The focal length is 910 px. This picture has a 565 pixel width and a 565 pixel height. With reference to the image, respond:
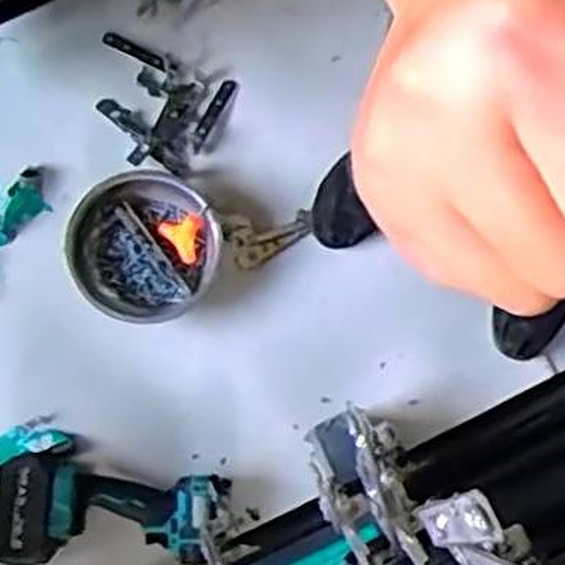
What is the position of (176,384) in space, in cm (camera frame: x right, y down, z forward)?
(-13.1, 12.5, 110.5)

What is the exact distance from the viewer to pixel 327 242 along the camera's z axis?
1127mm

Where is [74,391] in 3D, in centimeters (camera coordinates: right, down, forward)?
(-25.3, 13.3, 109.5)

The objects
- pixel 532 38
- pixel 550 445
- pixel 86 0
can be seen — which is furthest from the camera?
pixel 86 0

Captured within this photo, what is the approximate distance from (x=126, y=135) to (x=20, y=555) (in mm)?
530

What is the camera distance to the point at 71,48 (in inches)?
46.26

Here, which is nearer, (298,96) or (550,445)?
(550,445)

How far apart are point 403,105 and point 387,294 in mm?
953

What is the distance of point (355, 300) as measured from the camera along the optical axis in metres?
1.137

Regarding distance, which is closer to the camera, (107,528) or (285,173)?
(107,528)

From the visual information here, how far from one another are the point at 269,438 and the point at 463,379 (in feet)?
0.836

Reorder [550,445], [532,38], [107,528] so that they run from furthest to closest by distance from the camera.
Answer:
[107,528] > [550,445] > [532,38]

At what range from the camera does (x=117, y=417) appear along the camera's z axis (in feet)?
3.576

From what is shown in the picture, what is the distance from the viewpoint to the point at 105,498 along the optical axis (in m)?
1.037

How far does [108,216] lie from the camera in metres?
1.127

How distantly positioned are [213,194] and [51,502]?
43.1 cm

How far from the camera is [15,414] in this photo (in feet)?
3.545

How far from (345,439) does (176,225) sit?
1.125ft

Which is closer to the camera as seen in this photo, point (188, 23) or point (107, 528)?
point (107, 528)

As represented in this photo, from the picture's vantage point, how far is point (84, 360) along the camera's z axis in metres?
1.103

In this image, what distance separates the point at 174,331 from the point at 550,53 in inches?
37.94

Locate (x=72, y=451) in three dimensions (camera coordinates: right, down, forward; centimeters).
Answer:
(-25.0, 20.1, 106.8)

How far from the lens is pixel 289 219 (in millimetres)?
1165
